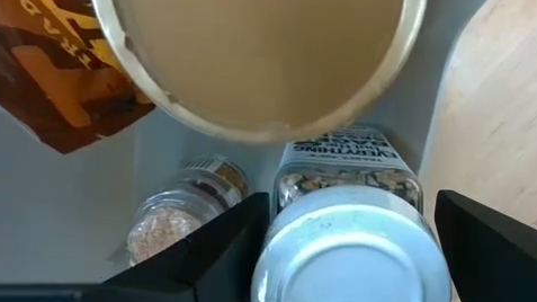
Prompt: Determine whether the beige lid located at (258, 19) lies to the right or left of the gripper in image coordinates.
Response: Left.

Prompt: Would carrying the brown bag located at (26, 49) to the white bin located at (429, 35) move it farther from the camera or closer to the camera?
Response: Farther.

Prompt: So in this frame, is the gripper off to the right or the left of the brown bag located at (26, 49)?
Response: Right.

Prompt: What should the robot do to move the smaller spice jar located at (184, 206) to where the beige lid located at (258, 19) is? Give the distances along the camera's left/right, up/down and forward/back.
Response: Right 4.2 cm, up 4.7 cm and back 7.6 cm.

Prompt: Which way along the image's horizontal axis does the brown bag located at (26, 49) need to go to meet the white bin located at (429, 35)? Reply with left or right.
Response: Right.

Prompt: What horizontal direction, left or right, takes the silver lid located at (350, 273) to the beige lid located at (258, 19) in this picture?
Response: Left.

